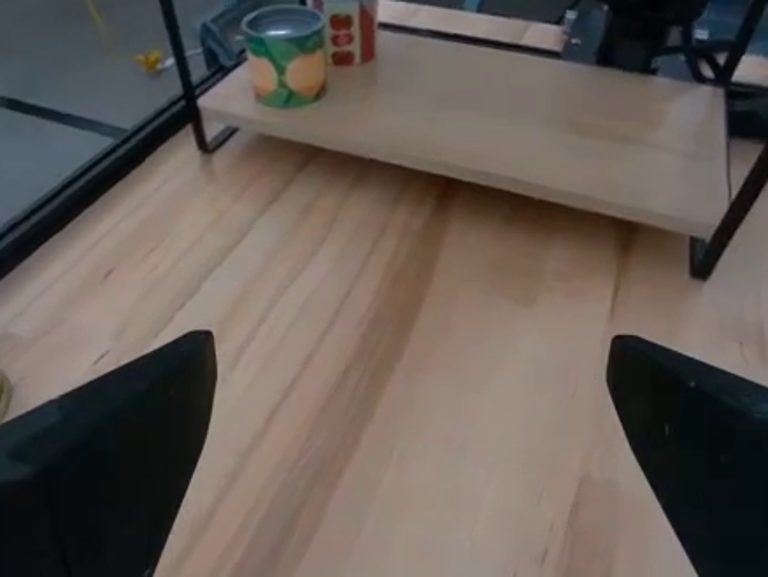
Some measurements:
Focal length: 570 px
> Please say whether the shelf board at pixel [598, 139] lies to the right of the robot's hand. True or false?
True.
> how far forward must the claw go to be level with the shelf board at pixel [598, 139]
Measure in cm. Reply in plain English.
The shelf board at pixel [598, 139] lies ahead of the gripper tips, along the gripper axis, by 33.6 cm.
